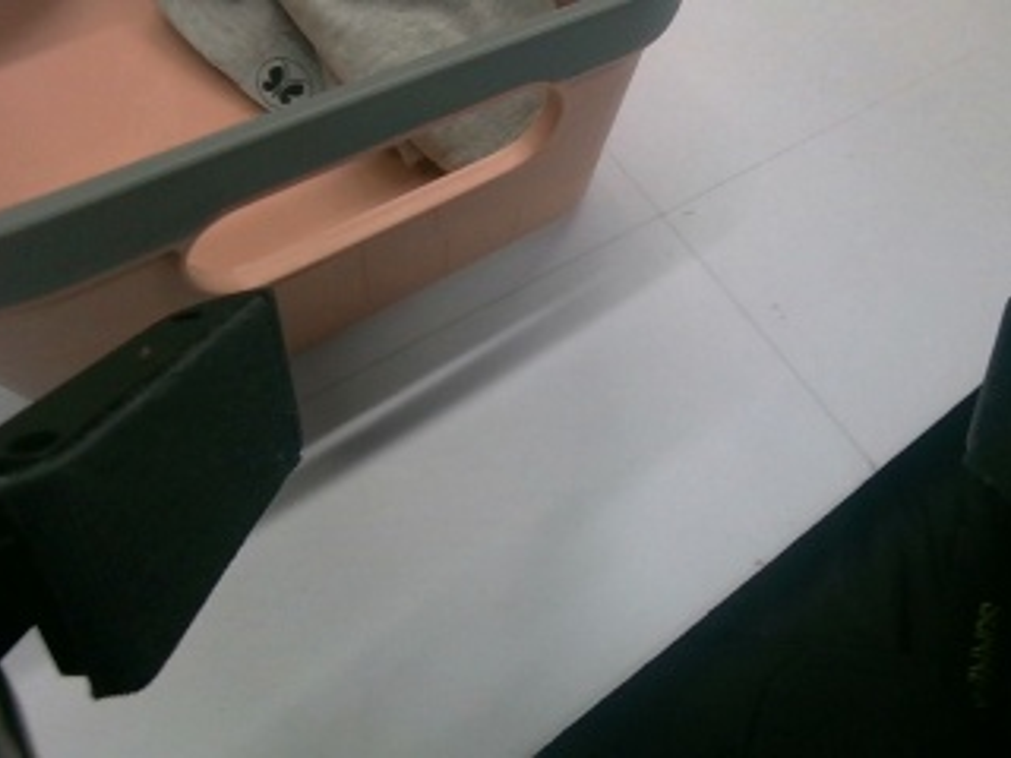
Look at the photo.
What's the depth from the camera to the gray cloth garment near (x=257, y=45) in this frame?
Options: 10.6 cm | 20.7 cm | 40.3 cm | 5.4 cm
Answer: 20.7 cm
